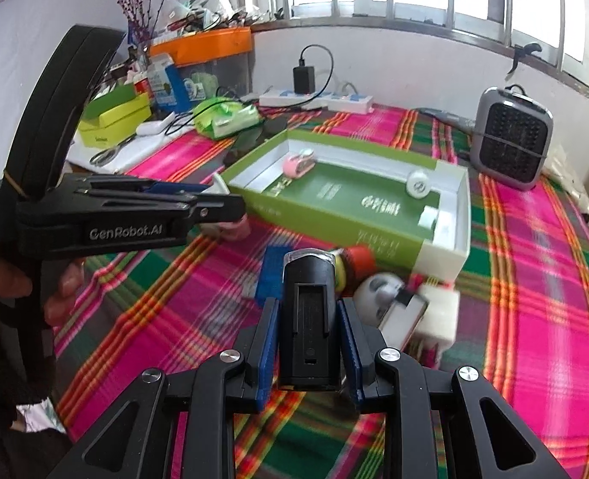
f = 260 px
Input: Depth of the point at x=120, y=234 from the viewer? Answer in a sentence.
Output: From the lens, the point at x=120, y=234 is about 3.5 inches away.
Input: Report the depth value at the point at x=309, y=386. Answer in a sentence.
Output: In this image, the depth of the point at x=309, y=386 is roughly 3.5 inches.
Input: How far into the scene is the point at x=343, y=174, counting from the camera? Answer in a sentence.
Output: The point at x=343, y=174 appears at a camera distance of 11.9 inches.
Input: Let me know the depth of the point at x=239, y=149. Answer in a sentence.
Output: The point at x=239, y=149 has a depth from the camera of 14.4 inches.
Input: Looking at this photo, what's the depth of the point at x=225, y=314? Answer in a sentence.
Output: The z-distance from the camera to the point at x=225, y=314 is 7.3 inches.
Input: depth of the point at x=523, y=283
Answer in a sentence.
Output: From where the picture was taken, the point at x=523, y=283 is about 6.7 inches away.
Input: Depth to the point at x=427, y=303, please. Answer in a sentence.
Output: The distance between the lens and the point at x=427, y=303 is 5.7 inches.
